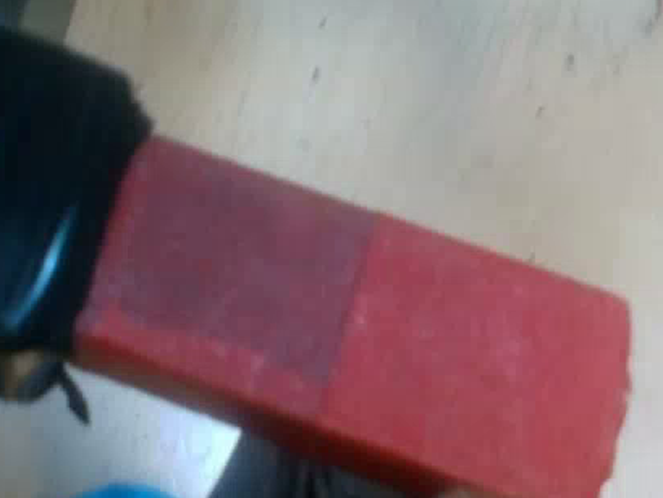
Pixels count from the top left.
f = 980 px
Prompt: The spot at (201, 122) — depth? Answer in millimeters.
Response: 291 mm

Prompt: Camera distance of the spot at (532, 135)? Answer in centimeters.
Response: 31.2 cm

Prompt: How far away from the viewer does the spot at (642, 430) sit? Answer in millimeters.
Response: 290 mm

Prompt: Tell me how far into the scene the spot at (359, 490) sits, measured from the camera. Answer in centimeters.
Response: 9.0 cm

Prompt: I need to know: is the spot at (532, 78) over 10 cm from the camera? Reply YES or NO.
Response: YES

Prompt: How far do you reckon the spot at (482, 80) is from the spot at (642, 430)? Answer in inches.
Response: 4.6 in

